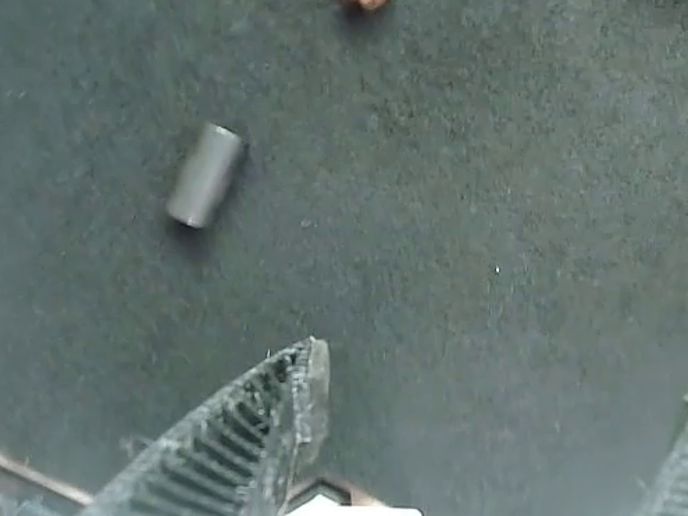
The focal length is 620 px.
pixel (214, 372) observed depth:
23.5 cm
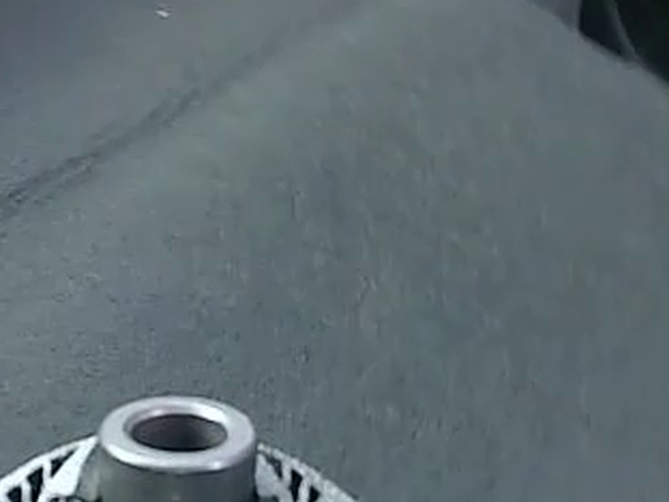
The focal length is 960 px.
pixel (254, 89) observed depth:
44.7 cm
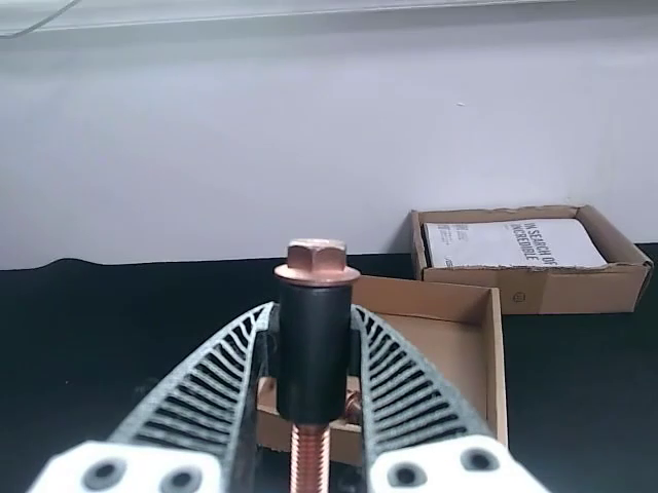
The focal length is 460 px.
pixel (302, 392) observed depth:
12.4 cm
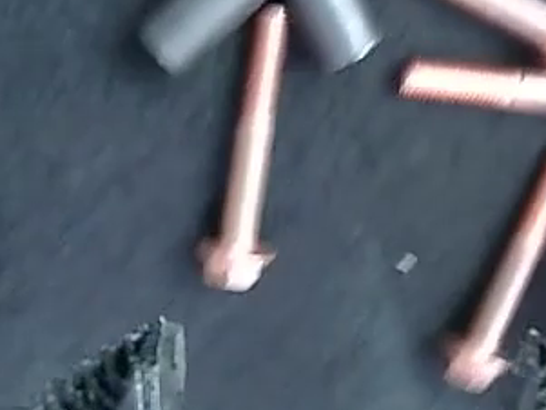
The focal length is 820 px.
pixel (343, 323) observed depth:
24.6 cm
